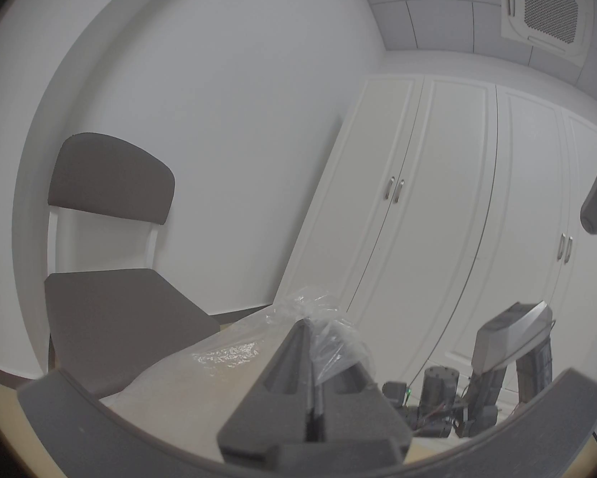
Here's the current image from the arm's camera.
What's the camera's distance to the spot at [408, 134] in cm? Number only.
69.6

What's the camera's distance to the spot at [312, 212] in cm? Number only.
95.7

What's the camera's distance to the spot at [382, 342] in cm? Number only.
67.7

